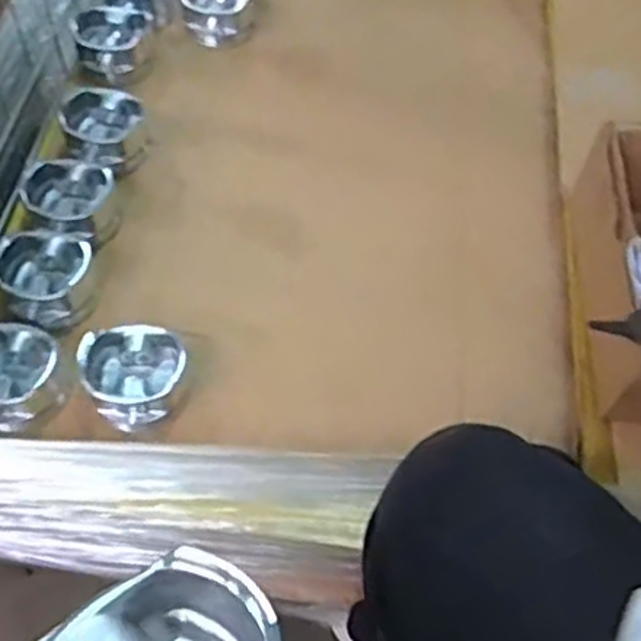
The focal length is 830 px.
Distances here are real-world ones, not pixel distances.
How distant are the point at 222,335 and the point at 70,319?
124mm

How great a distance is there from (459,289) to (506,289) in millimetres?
37

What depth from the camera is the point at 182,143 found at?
0.77 meters

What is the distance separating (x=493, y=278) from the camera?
687 millimetres

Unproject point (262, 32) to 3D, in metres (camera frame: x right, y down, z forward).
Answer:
(-0.060, -0.302, 0.849)

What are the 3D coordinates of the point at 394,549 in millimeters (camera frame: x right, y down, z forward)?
(36, 114, 430)

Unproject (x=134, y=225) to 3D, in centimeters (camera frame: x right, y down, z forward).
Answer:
(-16.3, -8.4, 71.9)

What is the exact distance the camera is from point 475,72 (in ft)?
2.70

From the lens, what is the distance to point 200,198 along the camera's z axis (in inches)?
29.02

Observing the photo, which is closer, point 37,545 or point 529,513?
point 529,513

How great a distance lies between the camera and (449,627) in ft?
1.35

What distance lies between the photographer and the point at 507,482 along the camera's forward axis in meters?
0.38

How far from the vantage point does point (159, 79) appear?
0.80m

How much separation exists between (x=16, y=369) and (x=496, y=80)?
1.710 feet

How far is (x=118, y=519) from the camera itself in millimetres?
582

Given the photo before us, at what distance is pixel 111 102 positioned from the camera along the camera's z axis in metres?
0.73

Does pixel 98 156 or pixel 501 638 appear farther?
pixel 98 156

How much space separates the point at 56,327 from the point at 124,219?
0.11 m

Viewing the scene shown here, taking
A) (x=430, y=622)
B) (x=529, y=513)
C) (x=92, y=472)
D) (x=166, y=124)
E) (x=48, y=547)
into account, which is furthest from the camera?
(x=166, y=124)

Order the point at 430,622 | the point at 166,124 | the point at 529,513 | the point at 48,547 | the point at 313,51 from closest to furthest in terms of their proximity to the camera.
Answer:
the point at 529,513 → the point at 430,622 → the point at 48,547 → the point at 166,124 → the point at 313,51

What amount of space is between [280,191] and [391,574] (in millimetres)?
407

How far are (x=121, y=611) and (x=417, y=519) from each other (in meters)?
0.19

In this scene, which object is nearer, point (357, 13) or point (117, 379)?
point (117, 379)
